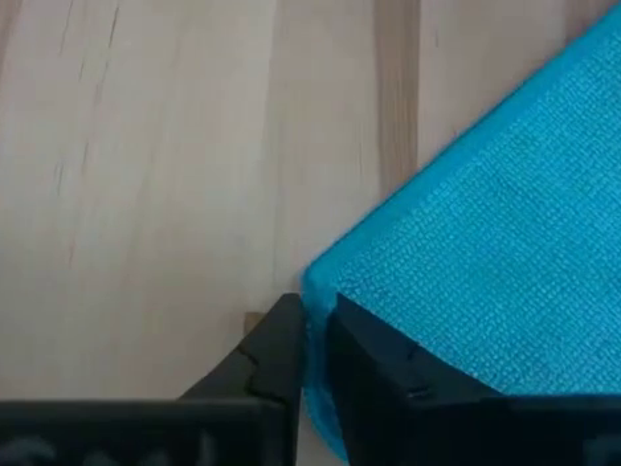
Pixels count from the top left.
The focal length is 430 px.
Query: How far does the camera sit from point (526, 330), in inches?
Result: About 4.2 in from the camera.
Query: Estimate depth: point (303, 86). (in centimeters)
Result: That's 11.2 cm.
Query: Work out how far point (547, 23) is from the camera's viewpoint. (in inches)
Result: About 4.8 in.
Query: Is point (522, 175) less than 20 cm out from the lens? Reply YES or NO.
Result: YES
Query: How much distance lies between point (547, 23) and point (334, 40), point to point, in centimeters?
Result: Estimated: 5.9 cm.
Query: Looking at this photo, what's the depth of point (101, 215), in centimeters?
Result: Estimated at 10.1 cm.
